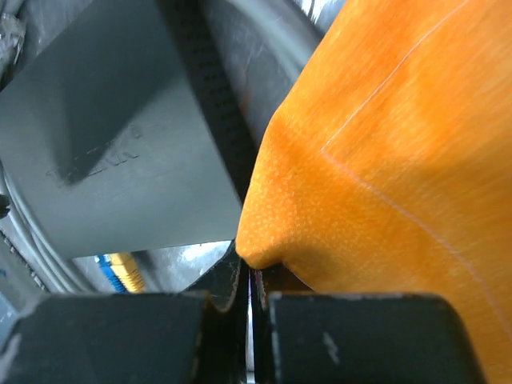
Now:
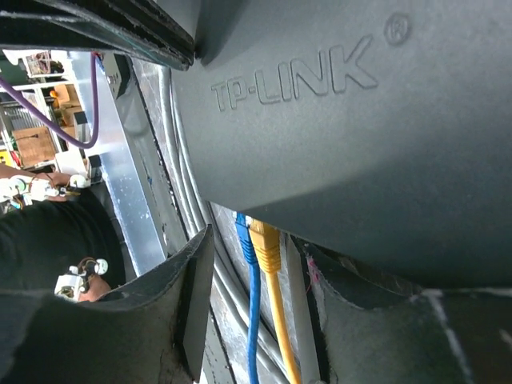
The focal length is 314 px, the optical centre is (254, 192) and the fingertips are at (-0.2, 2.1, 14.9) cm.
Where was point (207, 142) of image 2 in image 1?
[55, 213]
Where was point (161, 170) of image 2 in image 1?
[14, 257]
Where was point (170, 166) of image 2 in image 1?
[25, 249]
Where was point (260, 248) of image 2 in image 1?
[124, 276]
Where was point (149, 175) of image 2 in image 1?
[1, 268]
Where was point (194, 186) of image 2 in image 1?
[54, 255]
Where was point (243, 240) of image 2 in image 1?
[110, 277]
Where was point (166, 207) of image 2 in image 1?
[32, 290]
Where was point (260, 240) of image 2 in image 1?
[121, 269]
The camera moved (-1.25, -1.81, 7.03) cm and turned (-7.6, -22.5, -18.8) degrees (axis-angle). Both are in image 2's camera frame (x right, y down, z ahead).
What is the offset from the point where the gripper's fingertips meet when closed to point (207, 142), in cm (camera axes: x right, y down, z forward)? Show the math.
In image 1: (55, 213)
Lens distortion: small, but the shift is too small to rely on once the turn is undone
Depth ≈ 14.3 cm
Right of the camera = (x − centre x) × depth ÷ focal length = (207 − 254) × 14.3 ÷ 314 = -2.1 cm
Down from the camera = (y − centre y) × depth ÷ focal length = (142 − 192) × 14.3 ÷ 314 = -2.3 cm
Offset = (right, down, depth) − fingertips = (-2.1, -2.3, 14.3) − (-0.2, 2.1, 14.9) = (-1.9, -4.4, -0.6) cm
Between the fingers? no
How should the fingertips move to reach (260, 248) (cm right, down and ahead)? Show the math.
In image 1: (124, 276)
Lens distortion: small
Without the rotation = (124, 276) rotated by (7.6, 22.5, 18.8) degrees = (242, 205)
Parallax in y = 205 − 248 = -43 px
Pixels from centre = 205 − 192 = 13 px
Depth = (focal length × move down − pixels from centre × move ahead) ÷ parallax = (314 × (-1.81) − 13 × 7.03) ÷ (-43) = (-568.34 − 91.39) ÷ (-43) = -659.73 ÷ (-43) = 15.3 cm
Right of the camera = (x − centre x) × depth ÷ focal length = (260 − 254) × 15.3 ÷ 314 = 0.3 cm
Down from the camera = (y − centre y) × depth ÷ focal length = (248 − 192) × 15.3 ÷ 314 = 2.7 cm
Offset = (right, down, depth) − fingertips = (0.3, 2.7, 15.3) − (-0.2, 2.1, 14.9) = (0.5, 0.6, 0.4) cm
Between the fingers? yes
